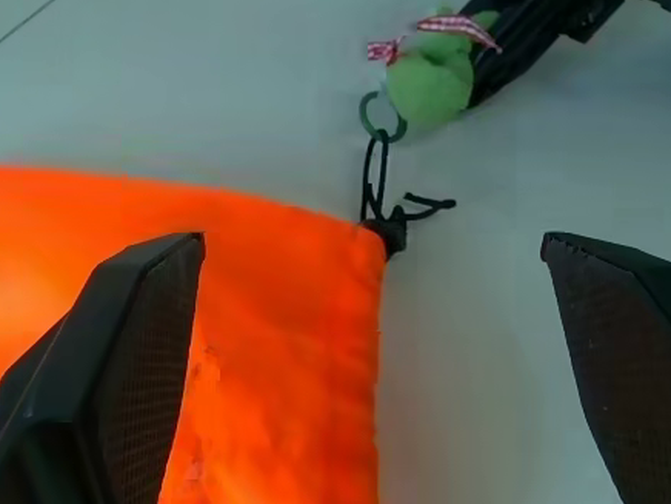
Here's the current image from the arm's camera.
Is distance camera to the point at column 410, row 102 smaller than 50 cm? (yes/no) yes
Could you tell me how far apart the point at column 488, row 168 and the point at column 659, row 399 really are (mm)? That's roughly 174 mm.
